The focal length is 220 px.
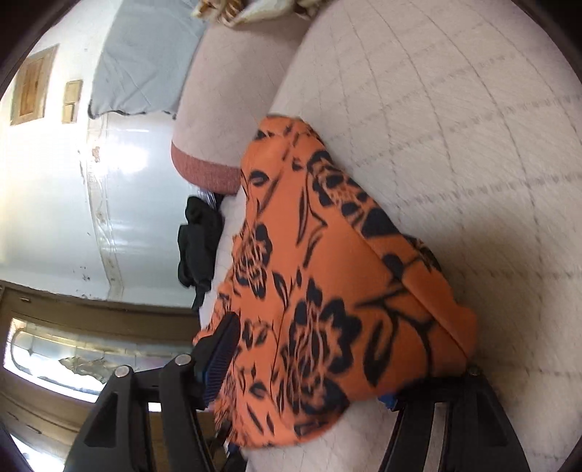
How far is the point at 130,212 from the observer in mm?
755

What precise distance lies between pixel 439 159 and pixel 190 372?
124 millimetres

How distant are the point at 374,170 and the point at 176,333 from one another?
48.61 inches

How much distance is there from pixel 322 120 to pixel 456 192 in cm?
12.3

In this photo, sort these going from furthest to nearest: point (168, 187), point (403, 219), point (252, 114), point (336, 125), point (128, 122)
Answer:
1. point (168, 187)
2. point (128, 122)
3. point (252, 114)
4. point (336, 125)
5. point (403, 219)

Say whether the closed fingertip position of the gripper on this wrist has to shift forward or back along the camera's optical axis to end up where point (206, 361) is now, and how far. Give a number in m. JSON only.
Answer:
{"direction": "back", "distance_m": 0.054}

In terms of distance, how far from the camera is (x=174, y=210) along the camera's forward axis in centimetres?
81.7

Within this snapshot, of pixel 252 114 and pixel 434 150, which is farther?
pixel 252 114

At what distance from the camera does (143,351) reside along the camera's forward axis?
868 millimetres

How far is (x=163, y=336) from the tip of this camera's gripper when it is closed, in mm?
1167

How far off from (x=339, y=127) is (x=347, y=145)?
0.019m

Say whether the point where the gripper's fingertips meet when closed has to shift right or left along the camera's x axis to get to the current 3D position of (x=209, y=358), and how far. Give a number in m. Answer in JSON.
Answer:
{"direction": "left", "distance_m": 0.035}

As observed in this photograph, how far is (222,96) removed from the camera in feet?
1.132

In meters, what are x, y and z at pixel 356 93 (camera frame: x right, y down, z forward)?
(0.038, -0.101, 0.110)

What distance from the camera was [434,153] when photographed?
0.068 metres

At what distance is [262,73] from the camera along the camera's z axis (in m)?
0.319

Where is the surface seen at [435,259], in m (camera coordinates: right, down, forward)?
(0.050, 0.001, 0.069)

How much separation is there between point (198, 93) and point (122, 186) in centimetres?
58.5

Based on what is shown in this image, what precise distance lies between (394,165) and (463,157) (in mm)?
35

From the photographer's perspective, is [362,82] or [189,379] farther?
[362,82]

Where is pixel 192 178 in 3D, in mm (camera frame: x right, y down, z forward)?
(-240, -181, 466)

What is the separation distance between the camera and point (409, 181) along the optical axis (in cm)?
8.0

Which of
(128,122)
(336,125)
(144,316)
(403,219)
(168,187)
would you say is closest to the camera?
(403,219)

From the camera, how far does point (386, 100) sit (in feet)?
0.292

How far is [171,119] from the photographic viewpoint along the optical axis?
562mm

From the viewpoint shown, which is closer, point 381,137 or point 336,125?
point 381,137

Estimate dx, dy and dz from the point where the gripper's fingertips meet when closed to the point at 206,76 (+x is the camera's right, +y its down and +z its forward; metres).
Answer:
(-0.180, -0.397, 0.188)
